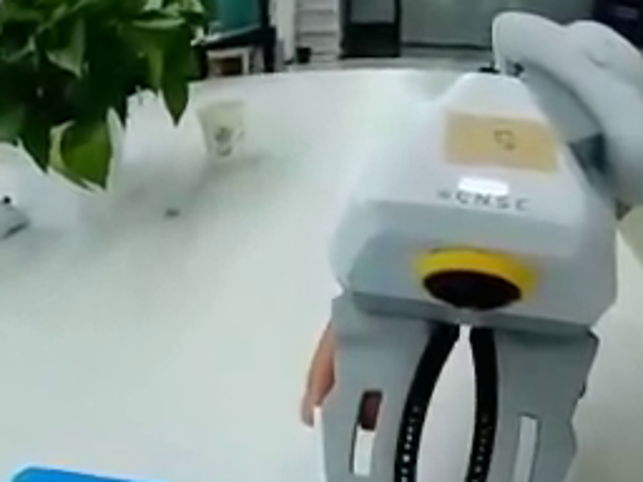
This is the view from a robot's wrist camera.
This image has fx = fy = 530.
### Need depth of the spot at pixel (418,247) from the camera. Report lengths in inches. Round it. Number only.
5

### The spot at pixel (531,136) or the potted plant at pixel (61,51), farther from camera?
potted plant at pixel (61,51)

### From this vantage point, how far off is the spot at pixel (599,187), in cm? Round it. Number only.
12

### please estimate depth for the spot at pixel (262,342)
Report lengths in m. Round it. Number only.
0.36

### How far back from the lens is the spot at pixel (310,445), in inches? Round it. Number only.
10

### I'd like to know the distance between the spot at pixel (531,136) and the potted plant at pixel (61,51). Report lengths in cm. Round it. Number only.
45

